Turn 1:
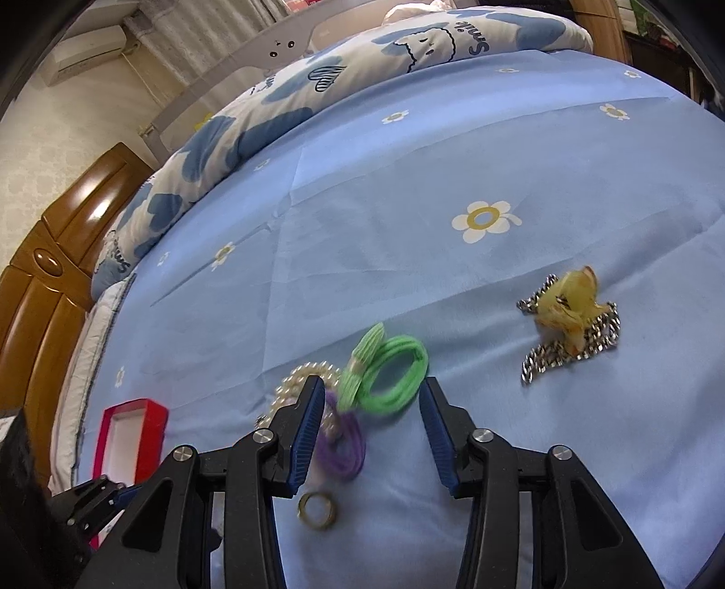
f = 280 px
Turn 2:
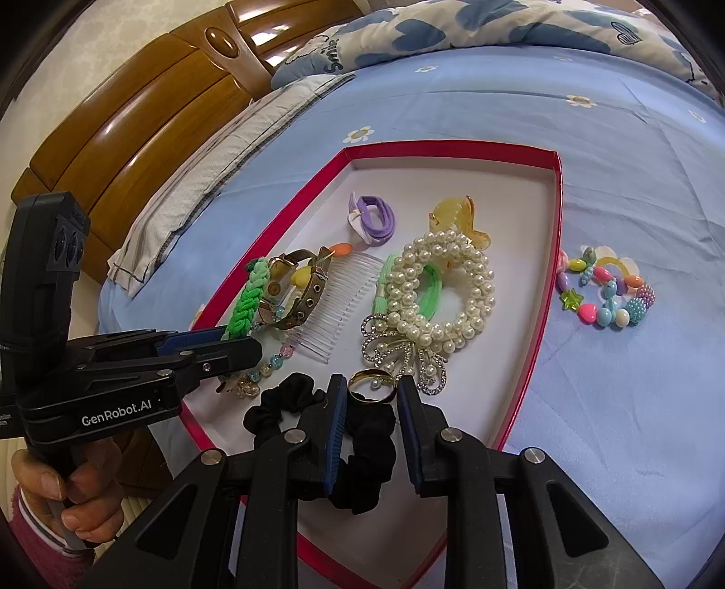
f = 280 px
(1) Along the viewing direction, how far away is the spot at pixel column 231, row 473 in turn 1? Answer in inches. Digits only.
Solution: 2.3
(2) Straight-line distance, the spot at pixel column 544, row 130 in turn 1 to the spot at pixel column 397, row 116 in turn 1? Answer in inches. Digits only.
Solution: 9.7
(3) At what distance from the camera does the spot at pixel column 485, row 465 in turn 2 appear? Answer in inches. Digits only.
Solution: 2.5
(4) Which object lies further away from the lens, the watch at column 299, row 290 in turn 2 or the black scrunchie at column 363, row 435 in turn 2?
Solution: watch
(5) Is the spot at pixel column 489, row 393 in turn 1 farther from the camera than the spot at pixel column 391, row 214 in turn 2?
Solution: no
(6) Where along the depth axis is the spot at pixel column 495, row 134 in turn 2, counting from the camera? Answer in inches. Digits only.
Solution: 8.8
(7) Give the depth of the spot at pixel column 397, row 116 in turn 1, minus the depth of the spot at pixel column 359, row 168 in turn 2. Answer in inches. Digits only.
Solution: 3.9
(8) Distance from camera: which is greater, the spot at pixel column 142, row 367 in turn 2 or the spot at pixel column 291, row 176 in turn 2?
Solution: spot at pixel column 291, row 176 in turn 2
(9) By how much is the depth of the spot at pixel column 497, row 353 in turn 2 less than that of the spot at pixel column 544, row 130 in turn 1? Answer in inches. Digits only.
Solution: 3.4
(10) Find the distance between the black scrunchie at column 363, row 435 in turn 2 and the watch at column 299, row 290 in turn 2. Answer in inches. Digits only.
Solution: 4.0
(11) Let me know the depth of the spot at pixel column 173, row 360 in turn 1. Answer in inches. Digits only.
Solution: 10.7
